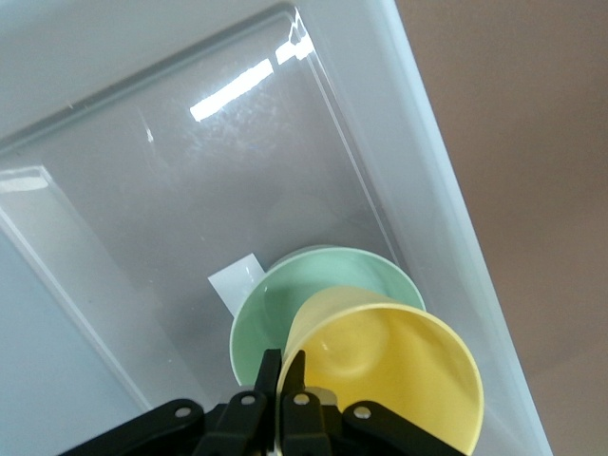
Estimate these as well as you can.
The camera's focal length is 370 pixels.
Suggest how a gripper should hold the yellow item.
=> Gently pinch its rim.
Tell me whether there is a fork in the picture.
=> No, there is no fork in view.
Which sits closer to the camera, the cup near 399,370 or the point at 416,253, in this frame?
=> The cup near 399,370
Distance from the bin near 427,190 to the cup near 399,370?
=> 12.3 cm
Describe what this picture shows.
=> A black gripper is at the rim of a yellow cup, with a light green cup beside it and a small white piece nearby, in a pale plastic container on a brown surface.
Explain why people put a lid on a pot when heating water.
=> A lid keeps heat in, so the water boils sooner.
